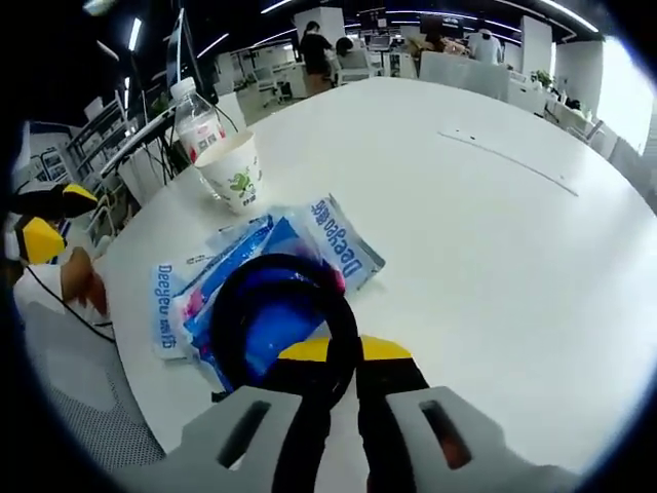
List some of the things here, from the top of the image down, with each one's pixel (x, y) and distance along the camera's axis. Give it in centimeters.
1. white office chair: [355, 66], 204.4 cm
2. white office chair: [266, 81], 336.3 cm
3. clear plastic bottle: [198, 126], 18.8 cm
4. white paper cup: [231, 166], 18.7 cm
5. blue plastic packet: [319, 231], 18.7 cm

